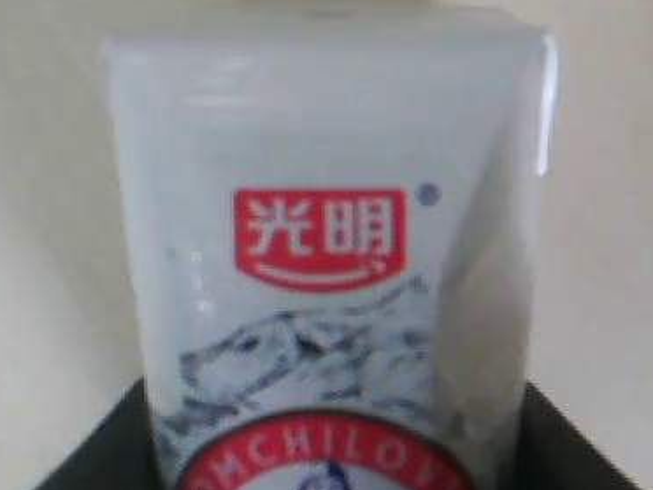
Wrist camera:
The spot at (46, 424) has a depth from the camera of 15.1 centimeters.
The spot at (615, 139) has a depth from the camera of 13.2 centimeters.
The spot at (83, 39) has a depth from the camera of 13.2 centimeters.
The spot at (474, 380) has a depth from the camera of 8.8 centimeters.
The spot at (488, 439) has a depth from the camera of 9.1 centimeters.
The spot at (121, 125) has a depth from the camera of 8.5 centimeters.
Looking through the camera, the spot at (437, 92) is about 7.9 centimeters away.
